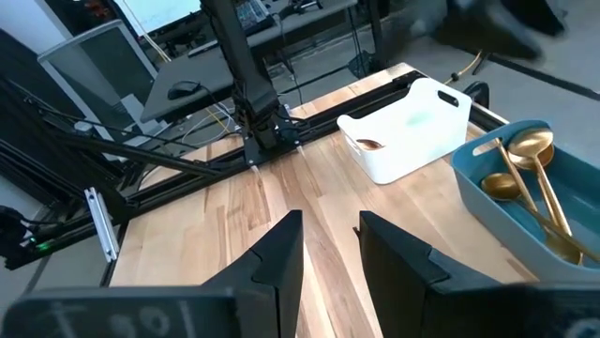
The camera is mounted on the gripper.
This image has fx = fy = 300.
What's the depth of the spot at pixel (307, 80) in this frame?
9.8 feet
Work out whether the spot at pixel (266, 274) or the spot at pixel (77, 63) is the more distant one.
The spot at pixel (77, 63)
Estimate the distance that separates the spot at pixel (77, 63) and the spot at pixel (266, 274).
6.6 feet
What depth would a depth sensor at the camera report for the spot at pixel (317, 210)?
1.7 feet
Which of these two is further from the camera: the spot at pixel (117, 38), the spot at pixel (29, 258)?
The spot at pixel (117, 38)
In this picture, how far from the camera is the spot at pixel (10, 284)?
6.7 feet
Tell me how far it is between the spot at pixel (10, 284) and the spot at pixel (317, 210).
8.6 feet
